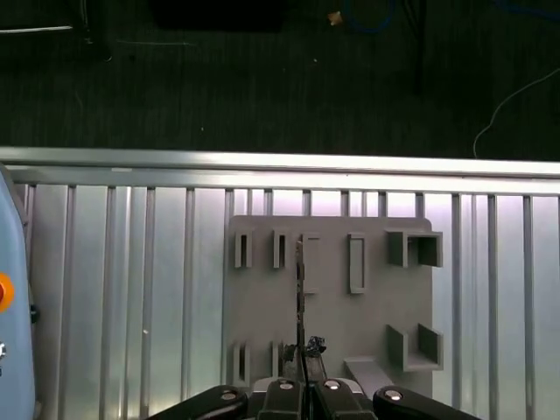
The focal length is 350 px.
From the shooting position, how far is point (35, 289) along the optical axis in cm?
33.9

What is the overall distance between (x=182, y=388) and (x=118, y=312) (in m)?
0.10

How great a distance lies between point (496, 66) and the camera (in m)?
1.25

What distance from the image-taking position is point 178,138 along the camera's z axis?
3.788ft

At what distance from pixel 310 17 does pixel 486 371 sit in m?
1.21

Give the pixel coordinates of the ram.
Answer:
(299, 279)

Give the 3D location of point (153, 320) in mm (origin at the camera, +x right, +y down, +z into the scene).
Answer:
(-125, 105, 343)

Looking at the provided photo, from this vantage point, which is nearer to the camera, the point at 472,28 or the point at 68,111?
the point at 68,111

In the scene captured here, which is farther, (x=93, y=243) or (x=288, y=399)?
(x=93, y=243)

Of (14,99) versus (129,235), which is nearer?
(129,235)

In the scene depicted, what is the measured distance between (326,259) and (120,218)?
0.692ft

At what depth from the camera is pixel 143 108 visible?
1.16m

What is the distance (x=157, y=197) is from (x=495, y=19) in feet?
4.82

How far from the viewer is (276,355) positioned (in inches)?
12.90

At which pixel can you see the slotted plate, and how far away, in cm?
[263, 316], 34.3 cm

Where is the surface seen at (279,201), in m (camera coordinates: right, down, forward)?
(0.001, -0.013, 0.355)

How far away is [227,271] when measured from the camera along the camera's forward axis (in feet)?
1.14

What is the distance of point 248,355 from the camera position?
0.32 metres

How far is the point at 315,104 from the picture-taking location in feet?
3.89
